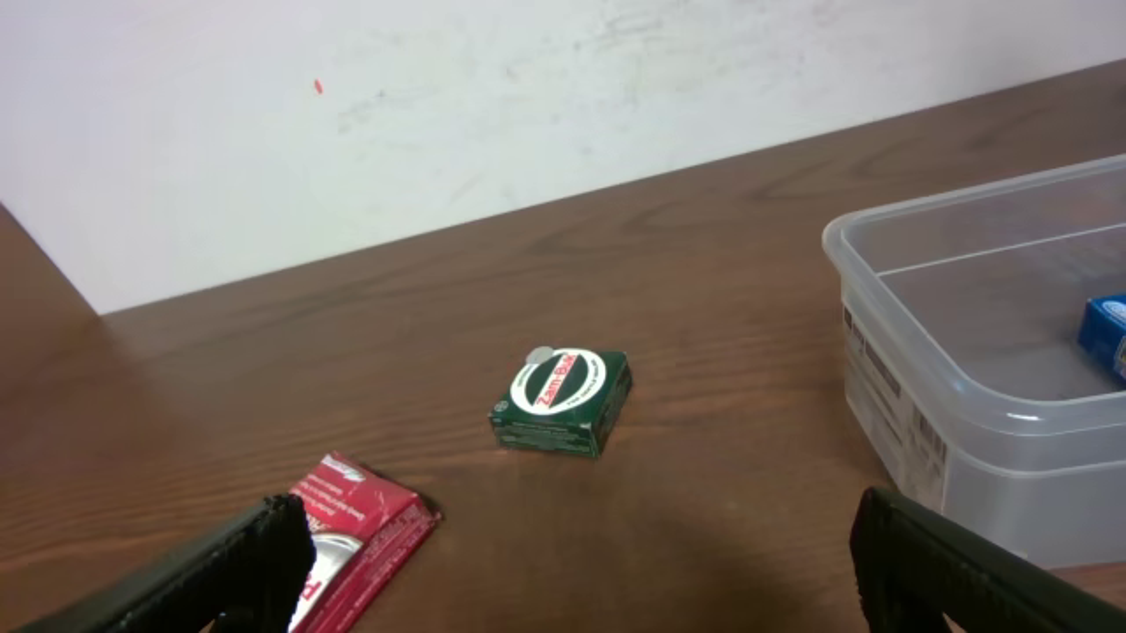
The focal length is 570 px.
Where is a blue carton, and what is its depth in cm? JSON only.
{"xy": [1093, 336], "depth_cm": 26.9}
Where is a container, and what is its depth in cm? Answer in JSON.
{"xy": [975, 264], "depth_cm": 27.0}
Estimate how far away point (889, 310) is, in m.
0.210
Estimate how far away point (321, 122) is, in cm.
55.6
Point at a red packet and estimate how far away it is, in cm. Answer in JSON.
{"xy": [373, 521], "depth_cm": 26.8}
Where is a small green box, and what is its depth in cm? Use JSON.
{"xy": [556, 410], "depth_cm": 31.1}
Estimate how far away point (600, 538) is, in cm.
27.1
